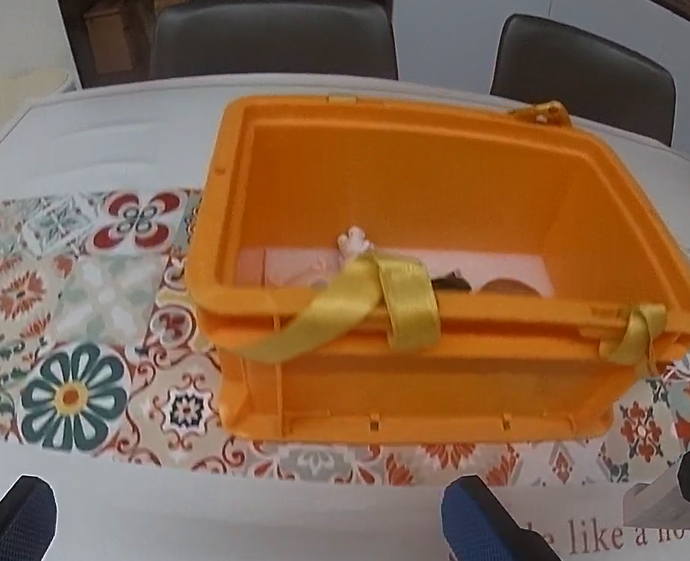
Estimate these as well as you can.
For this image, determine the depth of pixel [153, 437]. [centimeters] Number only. 28.5
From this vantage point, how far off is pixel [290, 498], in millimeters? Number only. 270
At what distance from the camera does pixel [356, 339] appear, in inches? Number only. 8.3
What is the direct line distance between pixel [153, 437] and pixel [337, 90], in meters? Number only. 0.538
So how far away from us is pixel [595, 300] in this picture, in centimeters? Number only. 33.0
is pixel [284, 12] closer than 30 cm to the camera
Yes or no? No.
